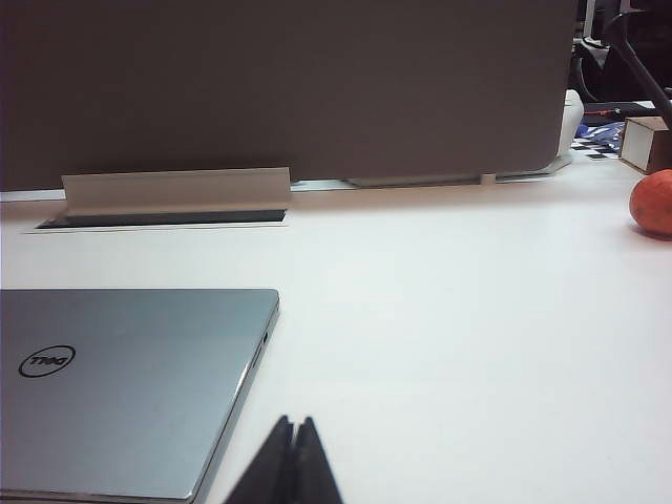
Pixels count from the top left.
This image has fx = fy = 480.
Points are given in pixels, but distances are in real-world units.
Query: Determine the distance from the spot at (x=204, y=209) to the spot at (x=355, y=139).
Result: 10.4 inches
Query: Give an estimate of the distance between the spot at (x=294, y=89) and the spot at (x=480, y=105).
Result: 11.1 inches
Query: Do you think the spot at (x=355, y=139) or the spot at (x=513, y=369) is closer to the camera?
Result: the spot at (x=513, y=369)
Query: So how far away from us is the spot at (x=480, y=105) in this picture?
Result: 28.5 inches
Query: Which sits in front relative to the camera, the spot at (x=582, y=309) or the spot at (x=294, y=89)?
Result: the spot at (x=582, y=309)
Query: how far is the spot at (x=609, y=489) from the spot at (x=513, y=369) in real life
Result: 4.3 inches
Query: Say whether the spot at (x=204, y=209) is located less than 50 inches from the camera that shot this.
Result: yep
